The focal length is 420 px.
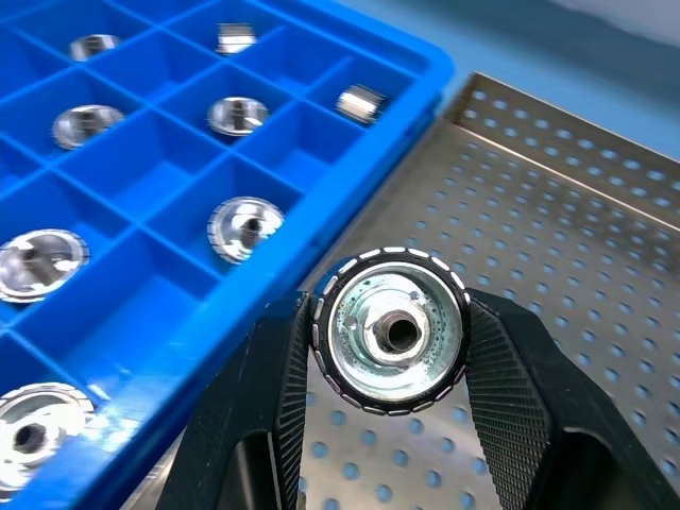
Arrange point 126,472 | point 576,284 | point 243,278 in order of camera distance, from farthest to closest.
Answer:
point 576,284 > point 243,278 > point 126,472

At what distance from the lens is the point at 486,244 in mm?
264

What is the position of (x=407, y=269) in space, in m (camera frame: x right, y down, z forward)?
(0.017, 0.003, 0.095)

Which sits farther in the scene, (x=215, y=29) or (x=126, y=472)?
(x=215, y=29)

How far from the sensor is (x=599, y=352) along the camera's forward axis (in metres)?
0.232

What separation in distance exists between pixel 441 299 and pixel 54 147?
24.7cm

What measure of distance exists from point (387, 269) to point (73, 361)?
0.528ft

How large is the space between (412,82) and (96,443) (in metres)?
0.254

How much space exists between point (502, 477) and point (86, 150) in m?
0.223

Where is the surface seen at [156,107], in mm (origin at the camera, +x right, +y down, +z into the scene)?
(-97, -80, 230)

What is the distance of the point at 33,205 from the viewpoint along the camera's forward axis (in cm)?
19.6

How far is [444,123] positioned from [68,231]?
25.3 centimetres

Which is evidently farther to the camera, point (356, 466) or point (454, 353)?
point (356, 466)

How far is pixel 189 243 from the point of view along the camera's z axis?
0.224 meters

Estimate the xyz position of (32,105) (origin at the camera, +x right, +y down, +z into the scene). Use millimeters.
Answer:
(-160, -79, 222)

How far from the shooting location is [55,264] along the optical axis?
0.619ft

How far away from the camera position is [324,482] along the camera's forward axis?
0.177m

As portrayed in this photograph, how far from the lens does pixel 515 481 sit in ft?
0.220

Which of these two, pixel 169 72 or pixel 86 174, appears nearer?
pixel 86 174

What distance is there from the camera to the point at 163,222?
199mm

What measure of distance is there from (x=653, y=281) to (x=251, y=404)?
11.74 inches

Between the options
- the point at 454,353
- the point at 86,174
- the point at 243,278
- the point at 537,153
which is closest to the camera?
the point at 454,353

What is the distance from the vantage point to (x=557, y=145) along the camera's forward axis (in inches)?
11.74
